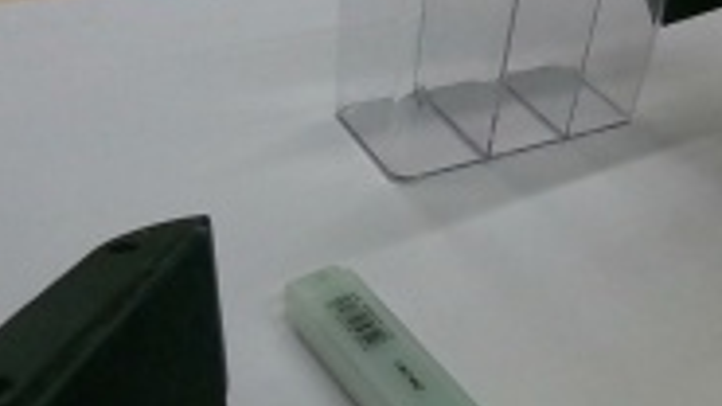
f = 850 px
How far off is pixel x=501, y=122 from whoever took this picture?
Options: 33.9 cm | 19.2 cm

33.9 cm

How far off is pixel x=505, y=341 from whoever took this picture?
Options: 14.5 cm | 27.1 cm

27.1 cm

How far off is pixel x=251, y=193 from whoever took this picture?
Options: 8.6 cm | 32.6 cm | 63.6 cm | 16.7 cm

32.6 cm

